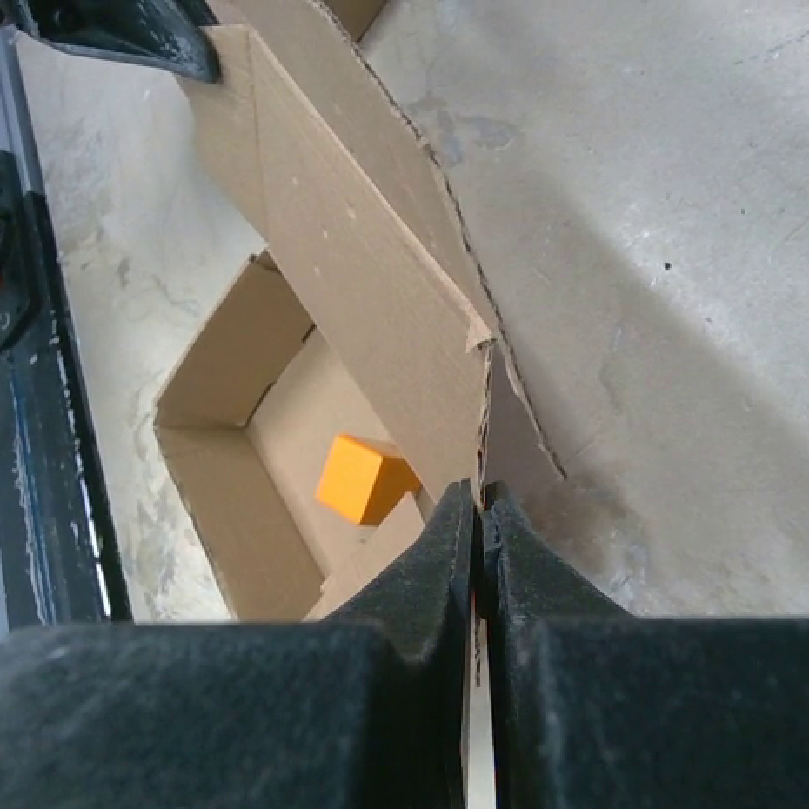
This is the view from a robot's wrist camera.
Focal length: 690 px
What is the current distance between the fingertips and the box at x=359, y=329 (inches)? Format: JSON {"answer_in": 3.8}
